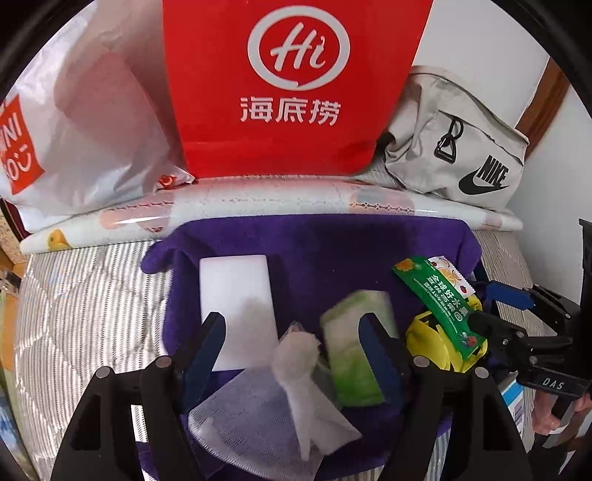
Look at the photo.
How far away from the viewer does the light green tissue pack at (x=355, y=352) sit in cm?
13.5

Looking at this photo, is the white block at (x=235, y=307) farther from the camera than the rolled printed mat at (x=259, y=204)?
no

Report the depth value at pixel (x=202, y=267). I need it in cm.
15.3

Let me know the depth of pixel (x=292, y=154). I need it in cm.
23.1

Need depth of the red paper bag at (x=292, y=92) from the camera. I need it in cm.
16.6

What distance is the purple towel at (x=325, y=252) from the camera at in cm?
20.5

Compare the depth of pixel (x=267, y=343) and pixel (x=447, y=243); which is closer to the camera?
pixel (x=267, y=343)

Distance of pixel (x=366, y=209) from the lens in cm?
21.0

